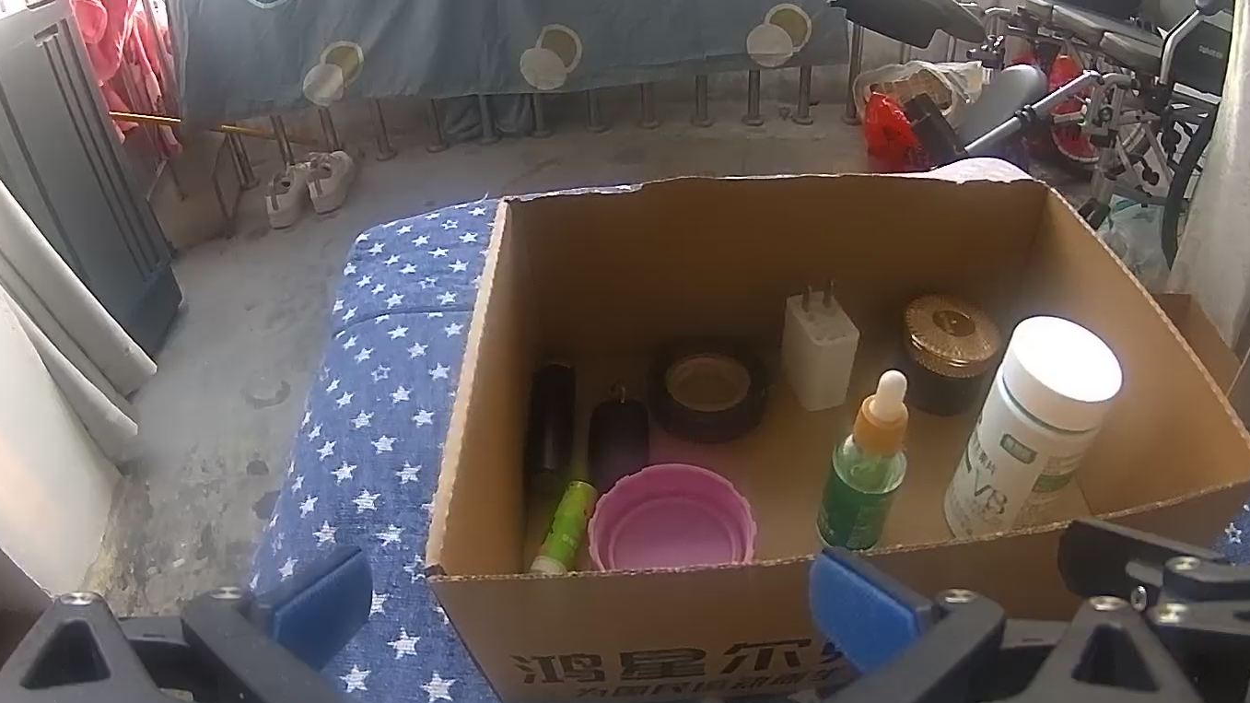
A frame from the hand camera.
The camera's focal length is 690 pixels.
What's the range from the camera to the pink cup located at <673, 524>? Round it. Say it as you would aloud.

thirteen inches

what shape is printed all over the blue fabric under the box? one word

Stars

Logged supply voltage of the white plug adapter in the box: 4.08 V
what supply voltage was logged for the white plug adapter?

4.08 V

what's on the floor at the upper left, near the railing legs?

A pair of white shoes

How long is the white charger plug located at <821, 349> please? Round it. Say it as you would aloud.

three inches

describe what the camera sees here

An open cardboard box holding small items such as bottles, a pink dish and a white plug adapter sits on star-patterned blue fabric, with gripper jaws in front and a bike and railing behind.

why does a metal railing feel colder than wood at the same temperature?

Metal conducts heat away from your hand faster than wood does.

